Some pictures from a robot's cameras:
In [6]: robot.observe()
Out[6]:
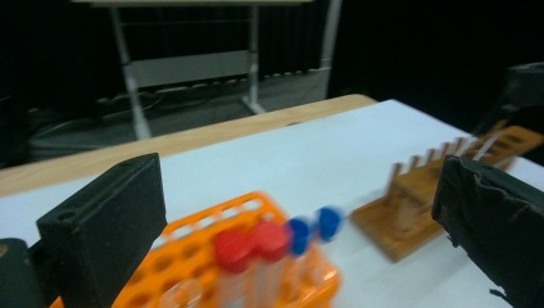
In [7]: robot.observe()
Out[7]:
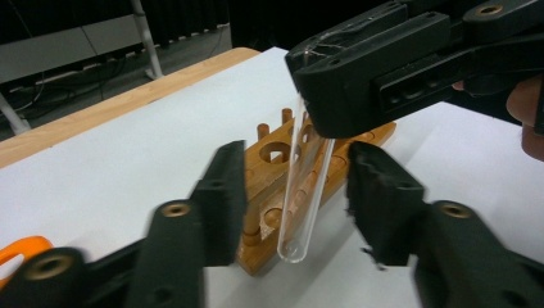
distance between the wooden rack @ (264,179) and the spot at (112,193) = 19 cm
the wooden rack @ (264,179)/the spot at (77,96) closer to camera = The wooden rack @ (264,179)
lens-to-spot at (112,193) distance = 27 cm
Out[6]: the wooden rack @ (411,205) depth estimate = 26 cm
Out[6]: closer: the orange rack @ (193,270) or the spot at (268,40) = The orange rack @ (193,270)
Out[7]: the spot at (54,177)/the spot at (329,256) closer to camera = The spot at (329,256)
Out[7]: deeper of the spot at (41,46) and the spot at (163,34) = The spot at (163,34)
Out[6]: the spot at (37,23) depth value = 129 cm
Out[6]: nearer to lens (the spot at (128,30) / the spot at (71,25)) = The spot at (71,25)
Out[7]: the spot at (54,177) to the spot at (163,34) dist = 214 cm
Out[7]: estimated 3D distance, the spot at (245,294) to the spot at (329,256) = 7 cm
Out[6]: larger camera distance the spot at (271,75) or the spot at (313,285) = The spot at (271,75)
